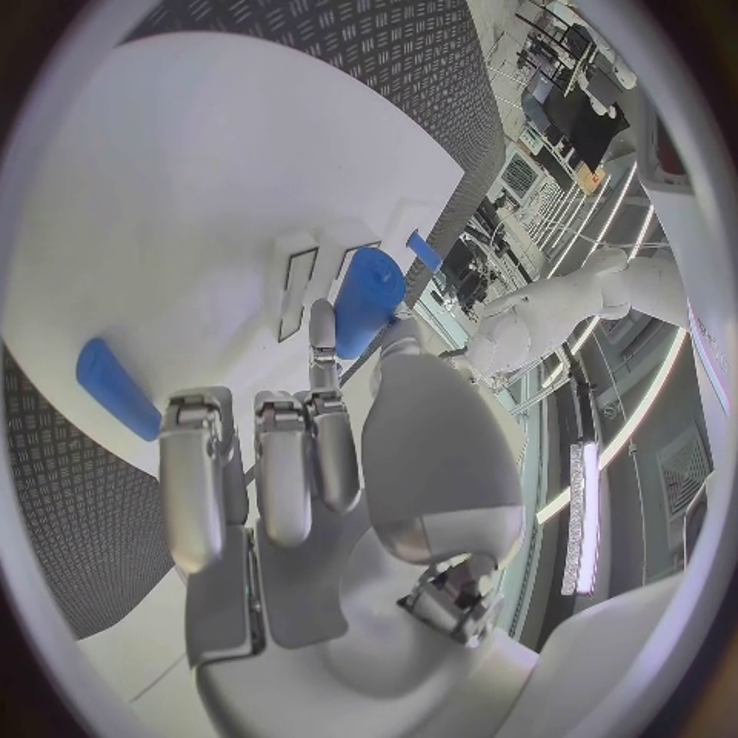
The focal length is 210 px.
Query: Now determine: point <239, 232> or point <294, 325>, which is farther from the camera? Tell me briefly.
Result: It's point <294, 325>.
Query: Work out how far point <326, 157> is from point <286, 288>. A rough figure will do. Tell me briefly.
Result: 2 in or so.
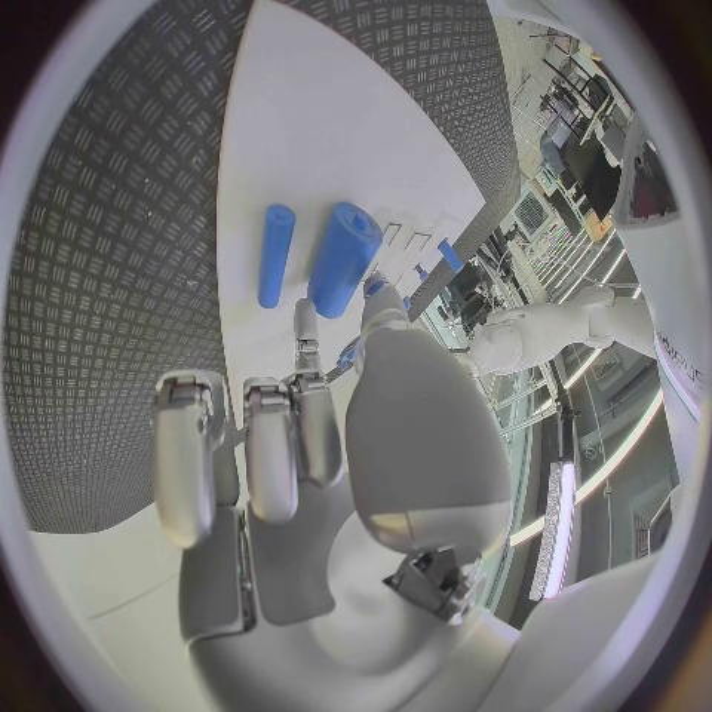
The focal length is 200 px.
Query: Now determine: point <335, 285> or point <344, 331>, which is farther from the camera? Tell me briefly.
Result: It's point <344, 331>.
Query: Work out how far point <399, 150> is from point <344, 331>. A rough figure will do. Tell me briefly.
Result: 9 in or so.
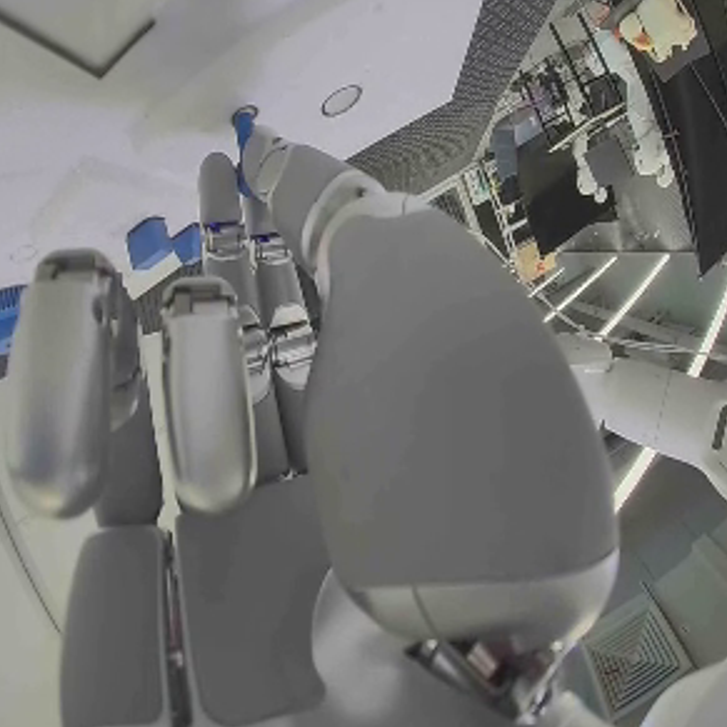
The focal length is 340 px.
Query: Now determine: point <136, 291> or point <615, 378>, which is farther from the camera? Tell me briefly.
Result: It's point <615, 378>.
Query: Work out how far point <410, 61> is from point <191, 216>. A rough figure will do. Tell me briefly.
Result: 6 in or so.
